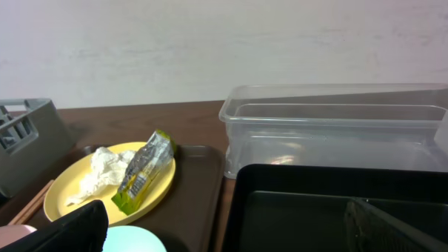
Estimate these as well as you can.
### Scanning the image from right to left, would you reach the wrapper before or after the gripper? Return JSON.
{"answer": "after"}

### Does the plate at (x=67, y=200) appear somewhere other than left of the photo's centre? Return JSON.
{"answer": "no"}

